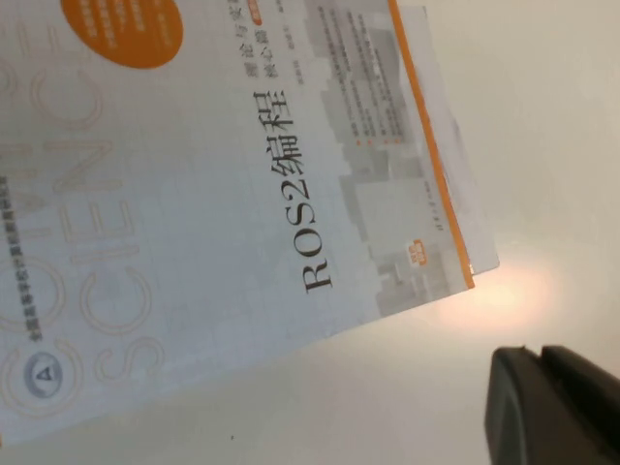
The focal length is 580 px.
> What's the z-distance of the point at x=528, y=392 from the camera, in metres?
I'd say 0.091 m.
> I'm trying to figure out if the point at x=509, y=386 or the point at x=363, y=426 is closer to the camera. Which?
The point at x=509, y=386 is the nearer one.
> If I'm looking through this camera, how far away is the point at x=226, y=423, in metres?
0.285 m from the camera.
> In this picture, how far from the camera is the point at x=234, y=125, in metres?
0.275 m.
